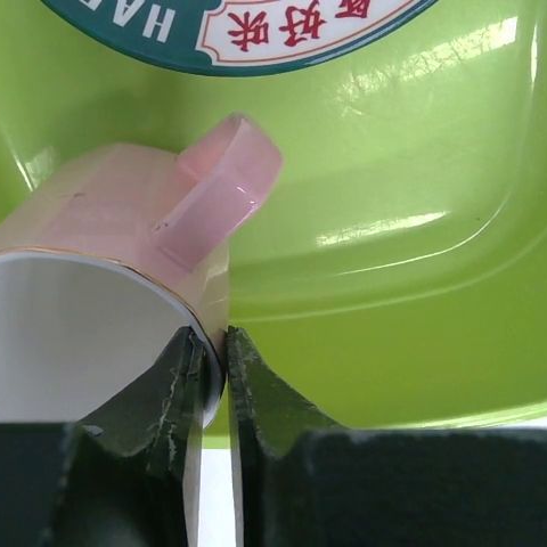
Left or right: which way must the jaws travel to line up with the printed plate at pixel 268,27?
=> Right.
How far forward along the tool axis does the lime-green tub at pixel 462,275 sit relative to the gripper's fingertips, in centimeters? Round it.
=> 6 centimeters.
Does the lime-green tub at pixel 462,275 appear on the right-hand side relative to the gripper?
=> Yes.
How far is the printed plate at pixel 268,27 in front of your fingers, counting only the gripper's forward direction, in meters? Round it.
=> 0.08 meters.
